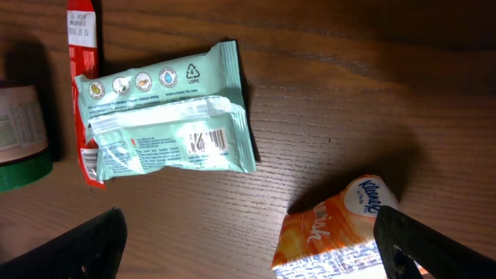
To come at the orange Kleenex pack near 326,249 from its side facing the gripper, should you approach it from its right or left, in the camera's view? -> left
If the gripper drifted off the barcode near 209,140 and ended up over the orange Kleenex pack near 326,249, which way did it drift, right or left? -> right
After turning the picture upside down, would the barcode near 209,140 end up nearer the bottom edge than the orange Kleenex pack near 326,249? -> yes
